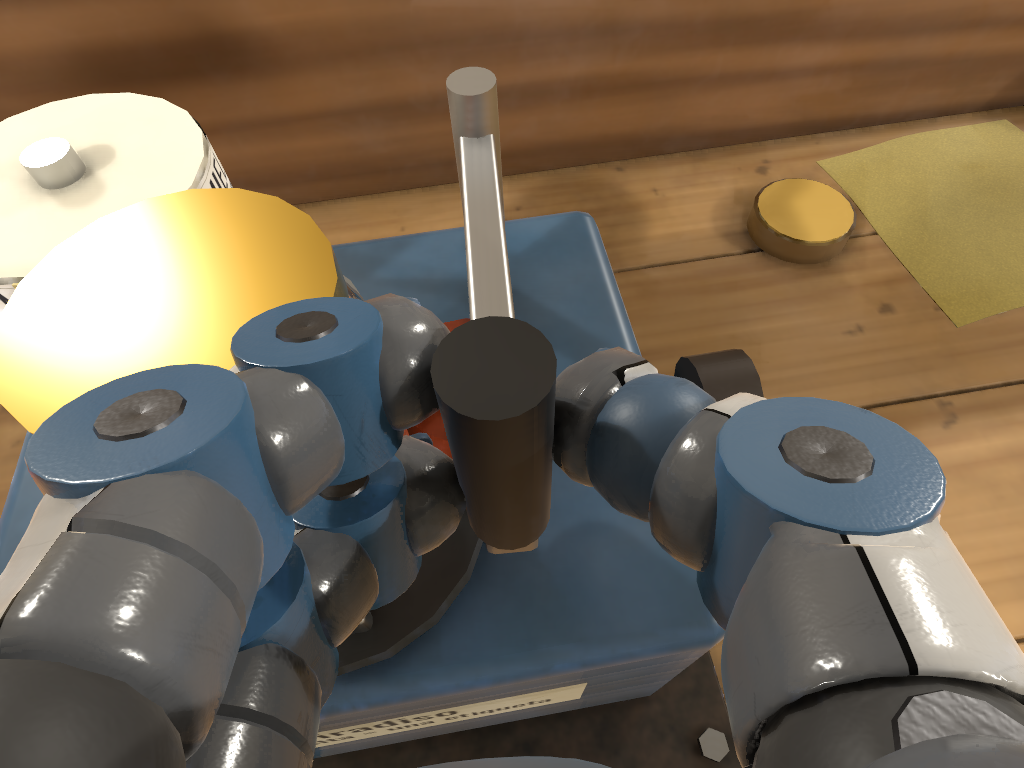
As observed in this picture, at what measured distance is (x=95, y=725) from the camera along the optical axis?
0.04m

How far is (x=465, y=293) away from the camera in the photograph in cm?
28.0

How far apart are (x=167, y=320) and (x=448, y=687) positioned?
0.463ft

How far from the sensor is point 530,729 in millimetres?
319

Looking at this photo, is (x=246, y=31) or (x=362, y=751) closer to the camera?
(x=362, y=751)

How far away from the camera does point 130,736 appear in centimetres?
4.6

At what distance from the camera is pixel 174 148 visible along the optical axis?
0.22m

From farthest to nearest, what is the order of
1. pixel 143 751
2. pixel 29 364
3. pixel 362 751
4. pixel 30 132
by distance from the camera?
pixel 362 751, pixel 30 132, pixel 29 364, pixel 143 751

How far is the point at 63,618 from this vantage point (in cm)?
4.8

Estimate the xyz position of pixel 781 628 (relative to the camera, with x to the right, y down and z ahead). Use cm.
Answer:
(2.7, 2.4, 6.2)

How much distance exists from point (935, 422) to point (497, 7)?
41.8cm

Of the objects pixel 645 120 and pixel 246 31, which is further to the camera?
pixel 645 120

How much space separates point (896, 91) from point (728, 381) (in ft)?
1.56

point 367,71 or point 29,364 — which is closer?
point 29,364

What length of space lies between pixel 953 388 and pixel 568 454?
44.2cm

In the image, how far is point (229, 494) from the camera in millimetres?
67

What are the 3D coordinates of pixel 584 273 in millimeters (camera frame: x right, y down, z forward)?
(33, -51, 284)

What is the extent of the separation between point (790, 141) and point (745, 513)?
1.984ft

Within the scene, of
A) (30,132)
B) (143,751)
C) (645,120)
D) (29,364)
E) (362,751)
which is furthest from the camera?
(645,120)

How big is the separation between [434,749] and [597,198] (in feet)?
1.43

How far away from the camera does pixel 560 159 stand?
0.56 m

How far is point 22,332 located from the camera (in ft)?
0.40

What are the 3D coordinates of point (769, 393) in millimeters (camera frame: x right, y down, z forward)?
(180, 7, 431)
